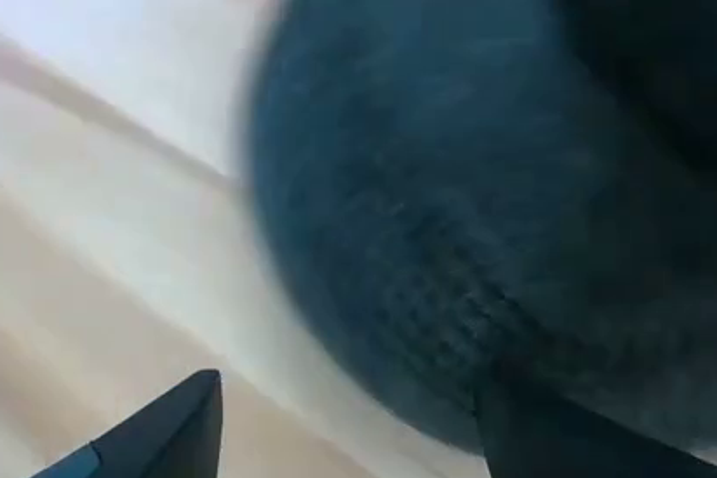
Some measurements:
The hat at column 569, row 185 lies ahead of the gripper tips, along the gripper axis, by 1.8 cm.
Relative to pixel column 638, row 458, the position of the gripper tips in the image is higher.
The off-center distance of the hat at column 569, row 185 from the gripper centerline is 4.2 cm right.
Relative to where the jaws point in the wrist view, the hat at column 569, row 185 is 3.9 cm up.
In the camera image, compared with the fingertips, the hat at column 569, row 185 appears higher.
